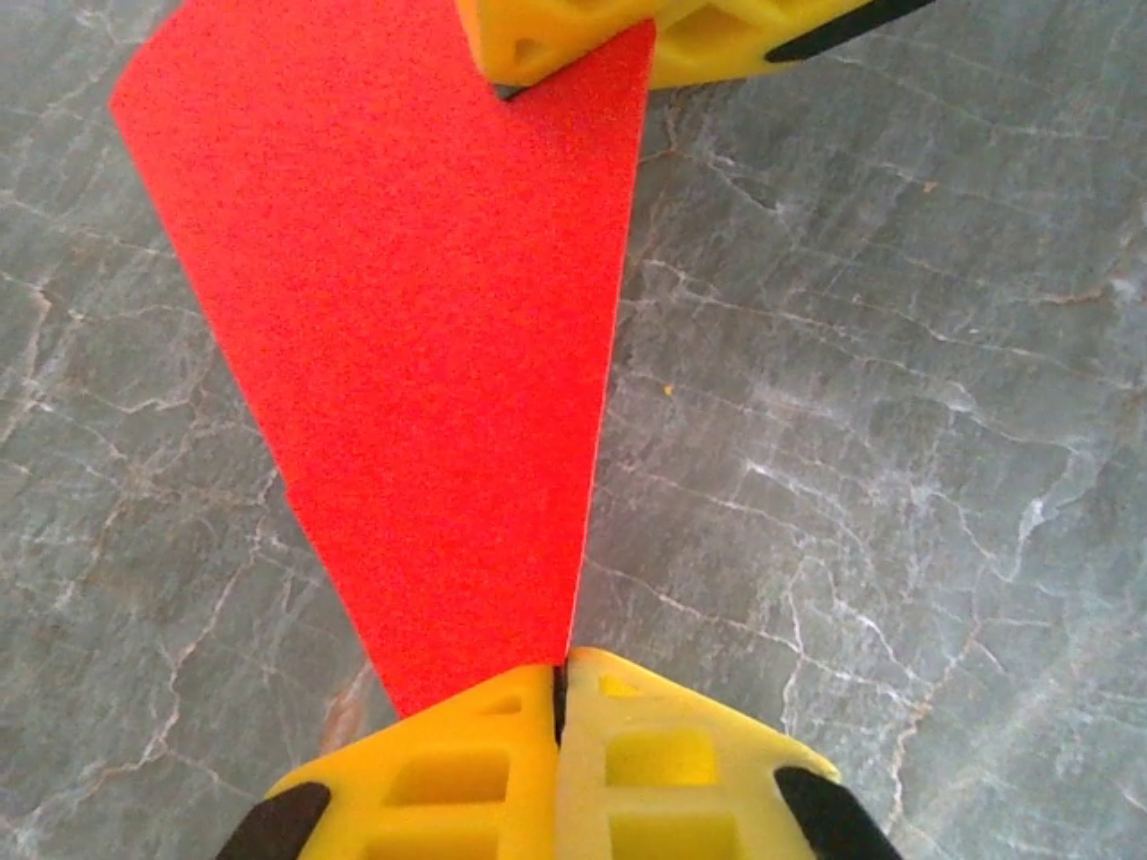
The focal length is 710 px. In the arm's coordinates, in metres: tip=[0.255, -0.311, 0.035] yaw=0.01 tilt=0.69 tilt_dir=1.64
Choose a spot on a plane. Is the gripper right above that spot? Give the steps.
Plane: at (431, 359)
Where the gripper would land: (582, 675)
Error right in the image: about -0.025 m
Error up in the image: about 0.054 m
Image right, in the arm's axes = (cos(yaw), sin(yaw)) = (cos(0.01), sin(0.01)) = (1.000, 0.010)
Image up, in the arm's axes = (-sin(yaw), cos(yaw)) = (-0.010, 1.000)
Move = error right * image right + error up * image up = -0.025 * (1.000, 0.010) + 0.054 * (-0.010, 1.000) = (-0.026, 0.054) m
Goal = tip + move = (0.255, -0.311) + (-0.026, 0.054) = (0.229, -0.257) m
Length of the move = sqrt((-0.026)^2 + 0.054^2) = 0.060 m
Lined up (within 0.02 m)? 0.060 >= 0.02, so no
